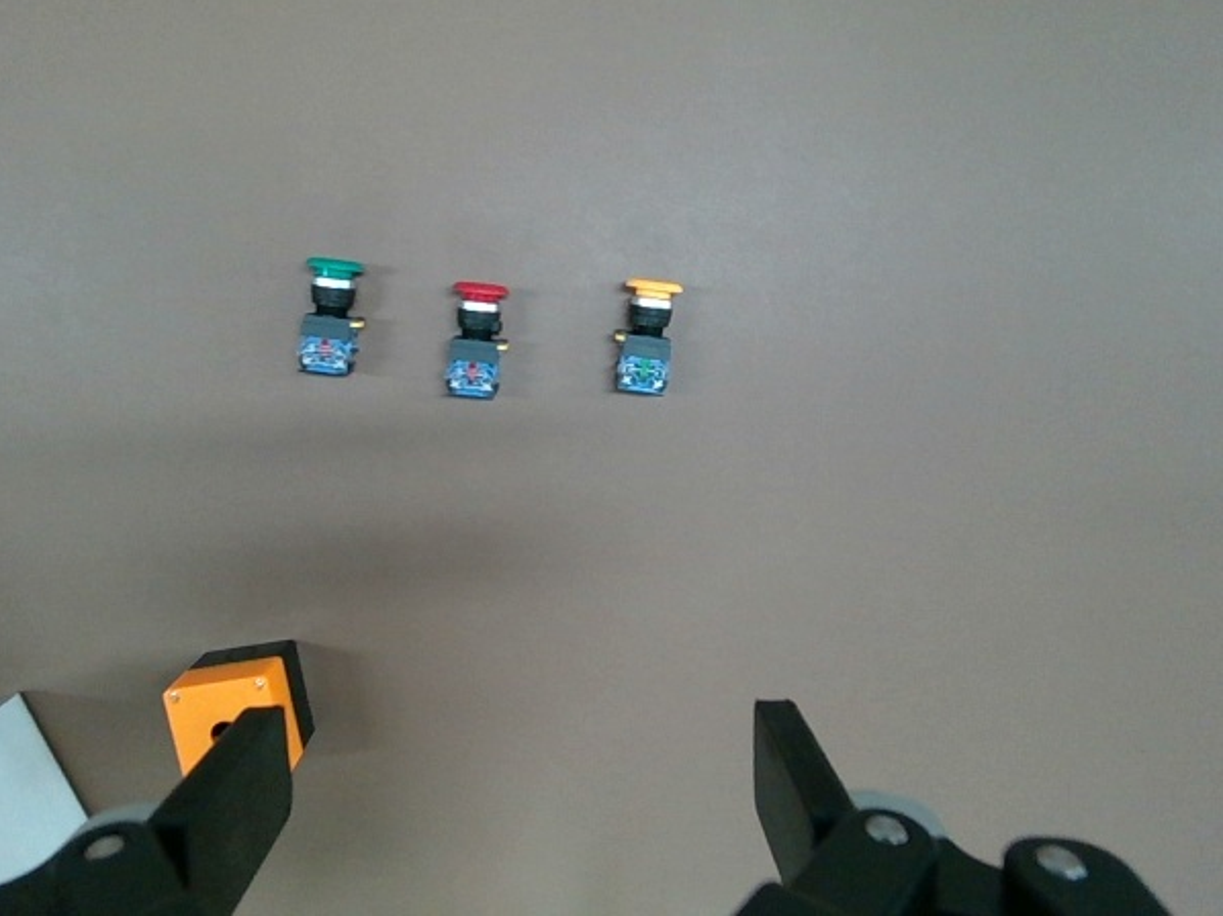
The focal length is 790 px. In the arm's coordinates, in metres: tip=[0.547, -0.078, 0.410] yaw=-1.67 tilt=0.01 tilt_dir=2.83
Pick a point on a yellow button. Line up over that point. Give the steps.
Yellow button: pixel (649, 334)
Going straight down, the gripper lands at: (553, 440)
Offset right in the image ≈ 0.068 m
Offset up in the image ≈ 0.076 m
Image right, in the arm's axes = (cos(yaw), sin(yaw)) = (cos(-1.67), sin(-1.67)) = (-0.099, -0.995)
Image up, in the arm's axes = (-sin(yaw), cos(yaw)) = (0.995, -0.099)
Move = offset right * image right + offset up * image up = 0.068 * (-0.099, -0.995) + 0.076 * (0.995, -0.099) = (0.069, -0.075) m
Target = tip + move = (0.547, -0.078) + (0.069, -0.075) = (0.616, -0.153) m
Distance to move = sqrt(0.069^2 + (-0.075)^2) = 0.102 m
Lined up already (within 0.02 m)? 0.102 >= 0.02, so no
